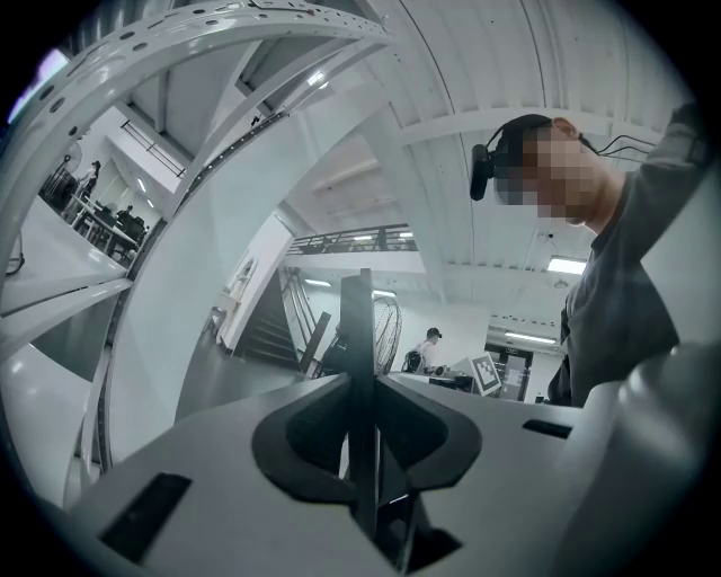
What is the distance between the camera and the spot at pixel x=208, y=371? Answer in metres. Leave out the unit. 1.82
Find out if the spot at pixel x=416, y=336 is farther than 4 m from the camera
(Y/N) N
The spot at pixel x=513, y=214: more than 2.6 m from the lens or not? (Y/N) N
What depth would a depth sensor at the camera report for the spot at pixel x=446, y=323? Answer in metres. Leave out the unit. 3.26
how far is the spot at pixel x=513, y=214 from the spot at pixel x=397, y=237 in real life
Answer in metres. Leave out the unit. 2.51
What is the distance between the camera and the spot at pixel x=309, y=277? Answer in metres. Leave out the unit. 4.96
